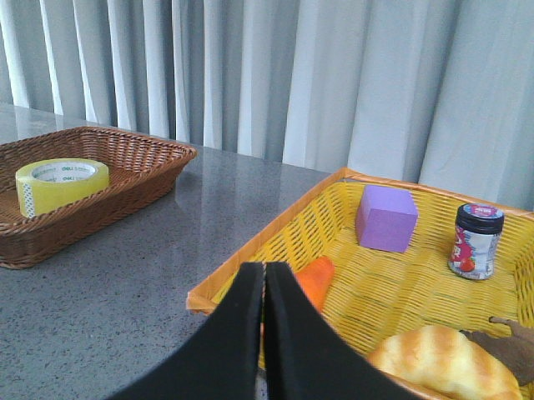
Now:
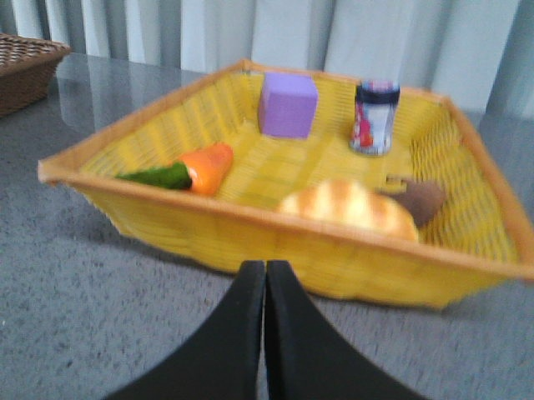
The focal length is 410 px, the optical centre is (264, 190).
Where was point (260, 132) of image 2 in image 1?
[358, 243]
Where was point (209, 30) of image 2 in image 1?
[312, 130]
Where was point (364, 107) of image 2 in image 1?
[465, 231]
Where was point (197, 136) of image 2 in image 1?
[302, 249]
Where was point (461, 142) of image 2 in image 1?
out of view
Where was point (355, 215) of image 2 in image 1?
[460, 371]
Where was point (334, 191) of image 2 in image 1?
[438, 342]
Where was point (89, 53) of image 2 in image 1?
[205, 145]
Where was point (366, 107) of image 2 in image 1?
[468, 232]
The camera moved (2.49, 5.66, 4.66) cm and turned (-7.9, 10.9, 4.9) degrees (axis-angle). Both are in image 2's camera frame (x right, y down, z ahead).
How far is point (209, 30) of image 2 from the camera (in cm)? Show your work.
In image 1: (312, 130)
Lens distortion: small
With the camera's turn undone = (312, 130) rotated by (7.9, -10.9, -4.9) degrees = (226, 70)
Parallax in y = 70 − 30 = 40 px
Pixels from centre = 70 − 190 = -120 px
Depth = (focal length × move down − pixels from centre × move ahead) ÷ parallax = (410 × 5.66 − (-120) × 4.66) ÷ 40 = (2320.6 − (-559.2)) ÷ 40 = 2879.8 ÷ 40 = 72.0 cm
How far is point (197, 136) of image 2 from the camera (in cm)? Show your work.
In image 1: (302, 249)
Lens distortion: small
With the camera's turn undone = (302, 249) rotated by (7.9, -10.9, -4.9) degrees = (226, 192)
Parallax in y = 192 − 136 = 56 px
Pixels from centre = 192 − 190 = 2 px
Depth = (focal length × move down − pixels from centre × move ahead) ÷ parallax = (410 × 5.66 − 2 × 4.66) ÷ 56 = (2320.6 − 9.32) ÷ 56 = 2311.28 ÷ 56 = 41.3 cm
